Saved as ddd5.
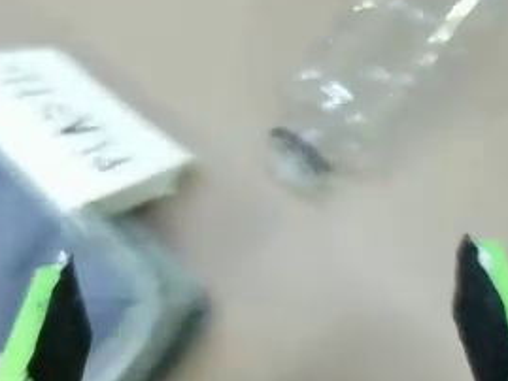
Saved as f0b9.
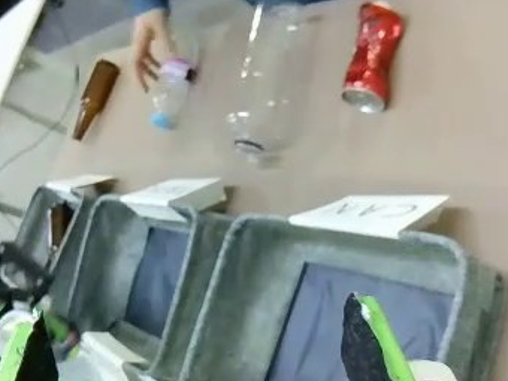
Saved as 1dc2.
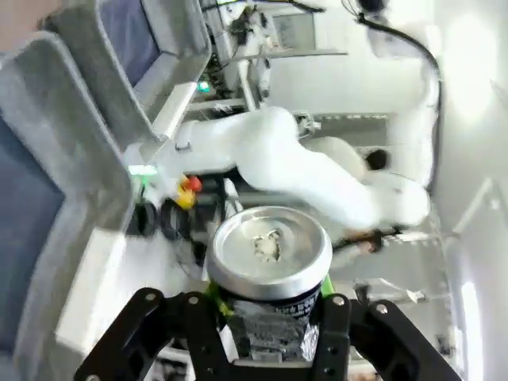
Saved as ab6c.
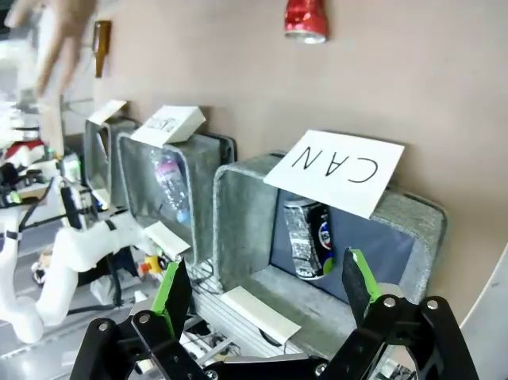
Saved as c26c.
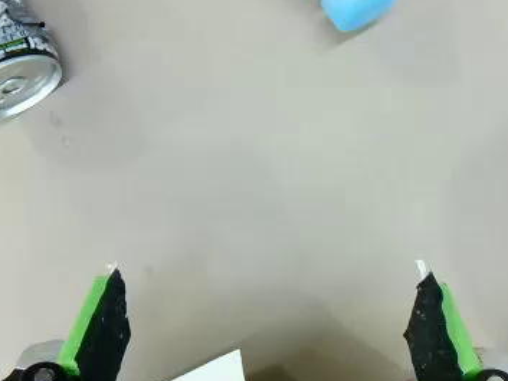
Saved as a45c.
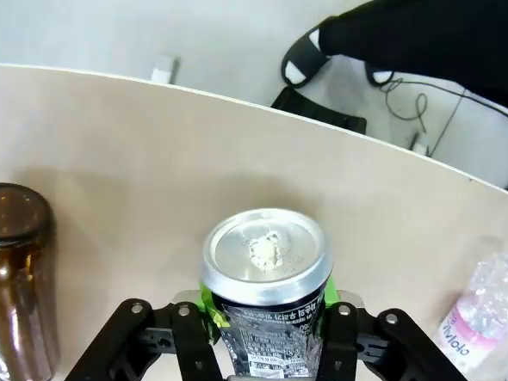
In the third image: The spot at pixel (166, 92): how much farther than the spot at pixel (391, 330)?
32.2 cm.
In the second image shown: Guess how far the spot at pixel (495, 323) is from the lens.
43.8 cm.
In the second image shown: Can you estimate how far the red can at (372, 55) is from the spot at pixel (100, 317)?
57.1 cm.
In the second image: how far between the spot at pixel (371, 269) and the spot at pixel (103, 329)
47.6 cm.
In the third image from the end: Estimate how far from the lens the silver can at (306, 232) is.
36.9 cm.
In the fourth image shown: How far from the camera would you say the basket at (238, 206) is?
42.8 cm.
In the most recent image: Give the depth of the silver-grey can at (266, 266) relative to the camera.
10.7 cm.
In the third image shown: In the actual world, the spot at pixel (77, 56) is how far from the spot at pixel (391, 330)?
28.5 cm.
